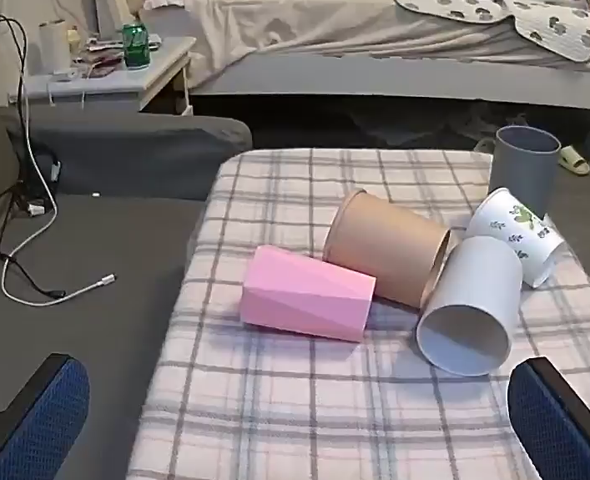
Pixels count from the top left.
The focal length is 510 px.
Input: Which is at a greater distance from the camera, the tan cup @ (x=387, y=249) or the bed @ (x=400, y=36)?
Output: The bed.
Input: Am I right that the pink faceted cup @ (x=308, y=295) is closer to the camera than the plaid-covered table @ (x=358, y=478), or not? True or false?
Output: False.
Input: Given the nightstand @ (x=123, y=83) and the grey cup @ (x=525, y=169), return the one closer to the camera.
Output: The grey cup.
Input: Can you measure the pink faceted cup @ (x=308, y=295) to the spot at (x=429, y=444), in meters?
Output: 0.141 meters.
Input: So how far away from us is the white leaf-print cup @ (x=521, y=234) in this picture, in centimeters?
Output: 43.4 centimeters.
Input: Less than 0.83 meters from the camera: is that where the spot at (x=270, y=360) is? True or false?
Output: True.
